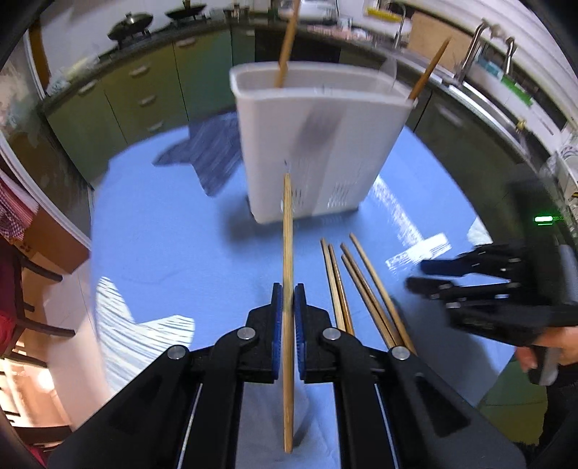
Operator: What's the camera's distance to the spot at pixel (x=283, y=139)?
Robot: 14.9 centimetres.
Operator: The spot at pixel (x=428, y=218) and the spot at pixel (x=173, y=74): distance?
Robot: 152.2 centimetres.
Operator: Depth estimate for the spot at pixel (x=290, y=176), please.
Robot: 18.9 centimetres.
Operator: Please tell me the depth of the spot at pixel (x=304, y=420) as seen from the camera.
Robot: 15.5 centimetres.
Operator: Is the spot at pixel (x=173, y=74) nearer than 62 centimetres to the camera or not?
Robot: No.
